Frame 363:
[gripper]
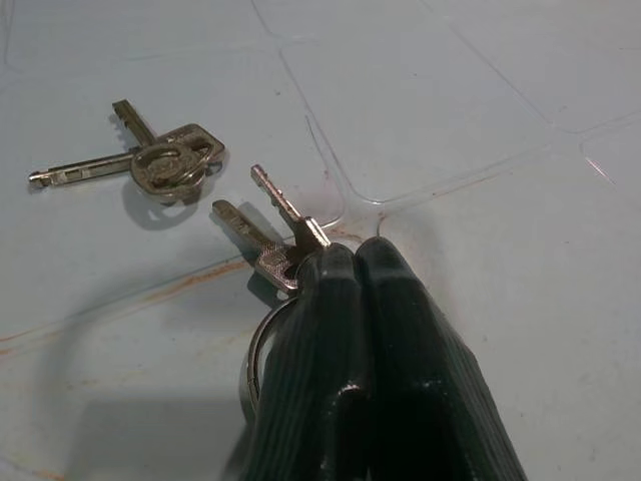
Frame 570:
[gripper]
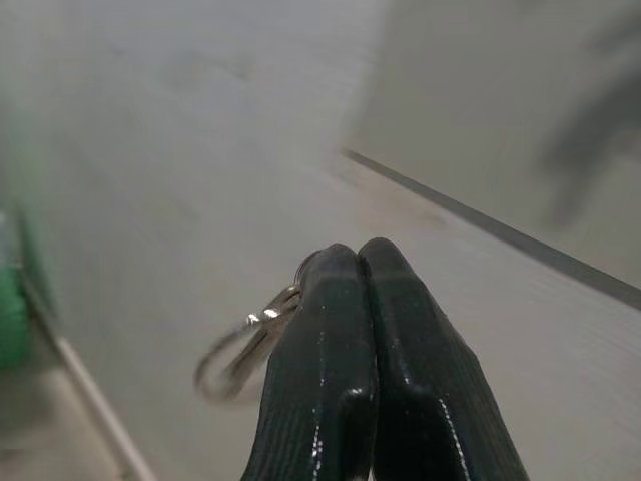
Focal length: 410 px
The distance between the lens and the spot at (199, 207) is 46.3cm.
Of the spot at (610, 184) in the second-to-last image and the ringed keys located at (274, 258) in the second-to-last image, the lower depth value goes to the ringed keys located at (274, 258) in the second-to-last image.
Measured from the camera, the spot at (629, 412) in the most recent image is 21.5cm away.
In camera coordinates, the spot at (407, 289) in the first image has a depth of 7.3cm.
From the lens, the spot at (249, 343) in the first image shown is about 10.6cm away.
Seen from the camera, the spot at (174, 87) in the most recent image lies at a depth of 45.7cm.
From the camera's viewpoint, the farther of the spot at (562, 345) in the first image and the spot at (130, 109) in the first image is the spot at (130, 109) in the first image.
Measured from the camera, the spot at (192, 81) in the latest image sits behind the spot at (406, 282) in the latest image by 35.7cm.
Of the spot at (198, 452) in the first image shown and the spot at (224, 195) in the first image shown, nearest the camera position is the spot at (198, 452) in the first image shown.
